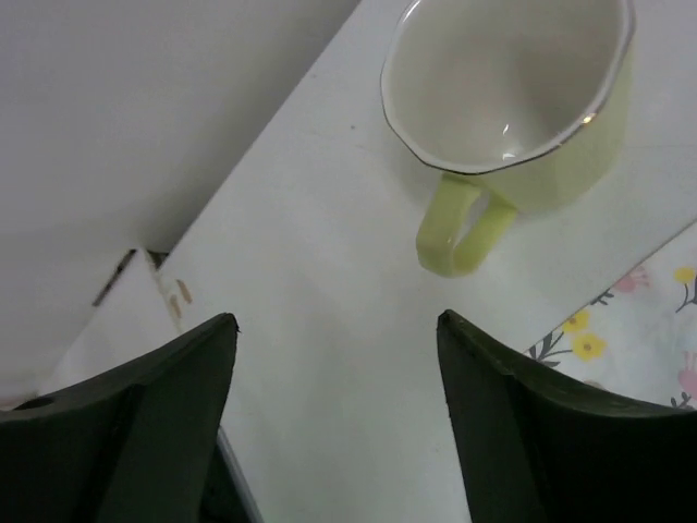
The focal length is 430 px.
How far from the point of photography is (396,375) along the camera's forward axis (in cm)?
27.6

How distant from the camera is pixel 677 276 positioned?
19.9cm

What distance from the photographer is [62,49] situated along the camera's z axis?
0.895 feet

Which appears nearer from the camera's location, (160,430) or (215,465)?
(160,430)

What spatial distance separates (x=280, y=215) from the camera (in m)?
0.35

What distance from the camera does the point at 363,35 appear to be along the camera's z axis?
320 mm

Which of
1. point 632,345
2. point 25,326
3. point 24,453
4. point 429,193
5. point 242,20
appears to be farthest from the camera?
point 25,326

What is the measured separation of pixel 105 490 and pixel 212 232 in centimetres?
34.0

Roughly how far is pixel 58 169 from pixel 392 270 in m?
0.27

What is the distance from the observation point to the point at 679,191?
7.97 inches

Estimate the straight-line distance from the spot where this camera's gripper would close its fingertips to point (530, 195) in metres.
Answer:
0.10

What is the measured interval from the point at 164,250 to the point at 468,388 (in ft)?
1.38

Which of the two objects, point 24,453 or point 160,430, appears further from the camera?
point 160,430

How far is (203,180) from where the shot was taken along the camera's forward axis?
1.360 ft

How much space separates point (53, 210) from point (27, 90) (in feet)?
0.36

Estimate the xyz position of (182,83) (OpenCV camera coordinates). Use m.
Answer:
(-0.130, -0.140, 0.330)

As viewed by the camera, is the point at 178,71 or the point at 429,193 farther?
the point at 178,71

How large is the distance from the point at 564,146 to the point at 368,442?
0.727 feet

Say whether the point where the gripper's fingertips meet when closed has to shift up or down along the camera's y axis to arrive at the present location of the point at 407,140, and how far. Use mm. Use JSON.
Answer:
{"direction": "up", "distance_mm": 65}

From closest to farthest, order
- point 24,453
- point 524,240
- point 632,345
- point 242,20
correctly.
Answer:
point 24,453, point 632,345, point 524,240, point 242,20

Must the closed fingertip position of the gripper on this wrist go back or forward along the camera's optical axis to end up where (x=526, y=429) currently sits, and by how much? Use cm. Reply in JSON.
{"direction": "back", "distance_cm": 7.5}

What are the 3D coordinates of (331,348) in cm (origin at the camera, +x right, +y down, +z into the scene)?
(-1.3, 5.9, 30.6)

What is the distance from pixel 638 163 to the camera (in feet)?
0.70

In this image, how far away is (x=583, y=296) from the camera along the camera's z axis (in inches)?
8.67

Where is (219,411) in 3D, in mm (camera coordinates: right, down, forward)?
(-39, 44, 129)

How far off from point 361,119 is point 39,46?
0.687 feet

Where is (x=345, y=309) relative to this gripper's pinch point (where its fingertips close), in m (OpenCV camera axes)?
(0.002, 0.012, 0.154)
